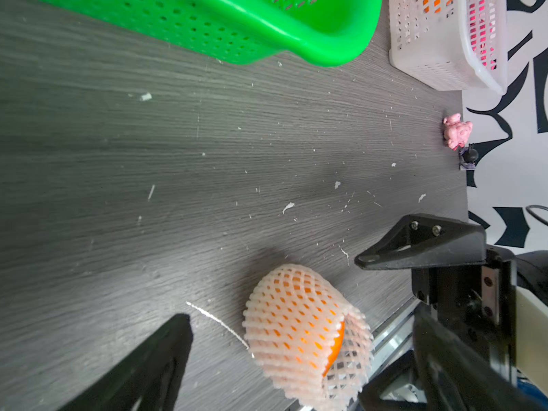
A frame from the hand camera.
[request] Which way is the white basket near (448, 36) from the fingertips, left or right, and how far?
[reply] 17.7 centimetres right
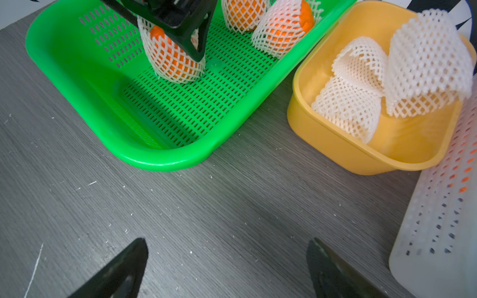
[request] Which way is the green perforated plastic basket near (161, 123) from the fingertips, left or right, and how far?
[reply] 10.2 centimetres left
